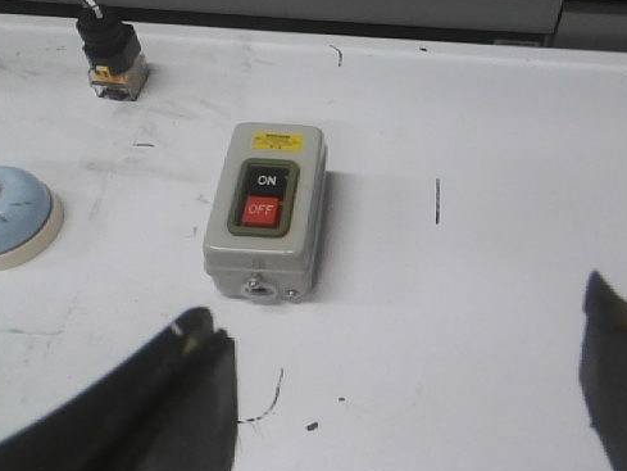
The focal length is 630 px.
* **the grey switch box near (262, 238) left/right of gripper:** left
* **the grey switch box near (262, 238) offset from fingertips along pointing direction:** 20.4 centimeters
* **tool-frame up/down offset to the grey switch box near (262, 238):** 7.8 centimeters down
